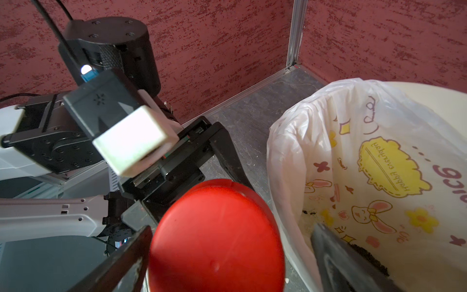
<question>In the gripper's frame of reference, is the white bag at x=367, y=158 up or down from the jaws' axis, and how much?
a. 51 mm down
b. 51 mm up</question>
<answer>a</answer>
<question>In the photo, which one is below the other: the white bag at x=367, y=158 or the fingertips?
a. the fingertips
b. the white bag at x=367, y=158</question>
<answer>a</answer>
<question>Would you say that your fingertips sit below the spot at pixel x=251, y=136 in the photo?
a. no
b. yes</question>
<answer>b</answer>
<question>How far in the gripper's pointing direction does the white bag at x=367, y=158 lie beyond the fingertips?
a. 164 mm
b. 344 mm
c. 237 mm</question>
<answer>a</answer>
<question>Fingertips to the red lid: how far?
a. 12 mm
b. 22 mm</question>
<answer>b</answer>
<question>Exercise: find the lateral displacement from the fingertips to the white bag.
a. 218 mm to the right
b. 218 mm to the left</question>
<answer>a</answer>
